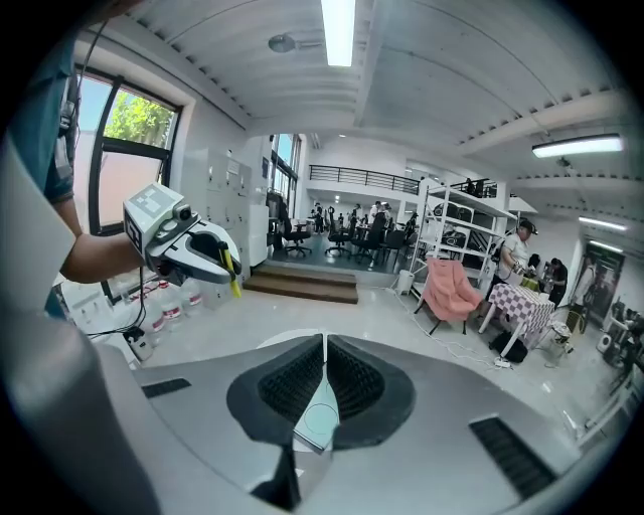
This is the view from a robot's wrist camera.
Looking at this photo, what's the depth of the spot at (384, 331)? Answer in a sentence.
The spot at (384, 331) has a depth from the camera of 2.0 meters.

Kindly provide the distance between the spot at (291, 229) and the spot at (295, 209). Answer in a sentence.
The distance from the spot at (291, 229) to the spot at (295, 209) is 2.6 meters.

Of the two, the spot at (290, 262) and the spot at (323, 279), which is closest to the camera? Answer in a sentence.
Between the spot at (290, 262) and the spot at (323, 279), the one that comes first in depth is the spot at (323, 279).

How far away from the viewer does the spot at (319, 116) sit? Answer in a sentence.
Looking through the camera, the spot at (319, 116) is about 2.4 meters away.

How far do you reckon the spot at (323, 279) is from the spot at (319, 116)? Answer in a sentence.
A straight line from the spot at (323, 279) to the spot at (319, 116) would be 3.3 meters long.

